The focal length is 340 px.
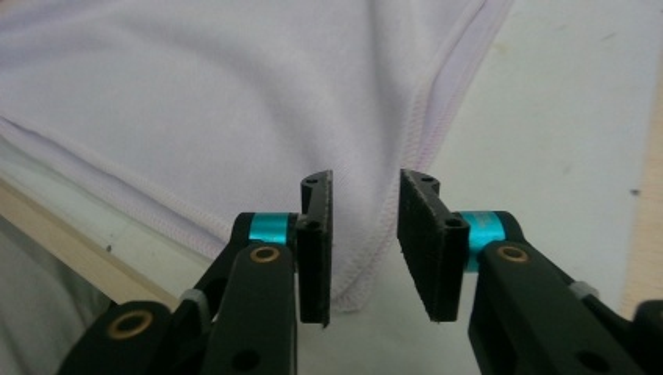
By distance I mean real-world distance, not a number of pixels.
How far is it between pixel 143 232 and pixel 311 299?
0.12 m

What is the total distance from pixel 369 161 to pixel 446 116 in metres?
0.05

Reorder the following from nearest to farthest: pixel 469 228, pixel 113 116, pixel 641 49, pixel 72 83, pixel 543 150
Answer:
pixel 469 228 < pixel 543 150 < pixel 641 49 < pixel 113 116 < pixel 72 83

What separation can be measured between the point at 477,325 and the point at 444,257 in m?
0.01

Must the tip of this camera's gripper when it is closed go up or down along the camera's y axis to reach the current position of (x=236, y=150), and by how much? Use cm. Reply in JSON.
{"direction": "up", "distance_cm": 2.5}

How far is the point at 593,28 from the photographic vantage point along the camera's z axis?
0.18m

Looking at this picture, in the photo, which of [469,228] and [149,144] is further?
[149,144]

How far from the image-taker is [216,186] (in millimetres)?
165

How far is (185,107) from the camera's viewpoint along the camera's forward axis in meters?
0.20

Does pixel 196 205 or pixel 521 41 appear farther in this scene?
pixel 521 41

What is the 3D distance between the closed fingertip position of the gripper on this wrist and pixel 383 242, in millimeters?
20

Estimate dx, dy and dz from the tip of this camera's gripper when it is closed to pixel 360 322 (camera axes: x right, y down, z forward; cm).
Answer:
(0.2, 4.3, 1.2)

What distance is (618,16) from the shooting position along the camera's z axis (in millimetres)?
187

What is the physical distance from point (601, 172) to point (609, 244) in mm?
33

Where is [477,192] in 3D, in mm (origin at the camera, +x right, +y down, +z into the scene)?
(62, 3, 144)

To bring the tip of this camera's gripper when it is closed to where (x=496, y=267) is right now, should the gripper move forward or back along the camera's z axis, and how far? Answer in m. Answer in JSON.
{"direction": "back", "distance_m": 0.049}

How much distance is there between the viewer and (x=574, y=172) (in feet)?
0.47

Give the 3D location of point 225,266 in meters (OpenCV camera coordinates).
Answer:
(-0.022, 0.017, 0.071)

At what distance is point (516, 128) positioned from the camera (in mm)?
158

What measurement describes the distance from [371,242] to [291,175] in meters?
0.06

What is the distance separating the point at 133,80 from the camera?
0.724 feet

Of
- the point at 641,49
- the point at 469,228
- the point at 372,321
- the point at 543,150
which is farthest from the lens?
the point at 641,49

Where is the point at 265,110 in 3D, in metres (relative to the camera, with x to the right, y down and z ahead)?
(-0.036, -0.042, 0.184)

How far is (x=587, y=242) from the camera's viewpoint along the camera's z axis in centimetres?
12.6

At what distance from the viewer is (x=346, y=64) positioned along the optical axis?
0.632 feet

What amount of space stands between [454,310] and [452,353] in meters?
0.05

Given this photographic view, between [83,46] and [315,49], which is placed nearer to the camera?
[315,49]
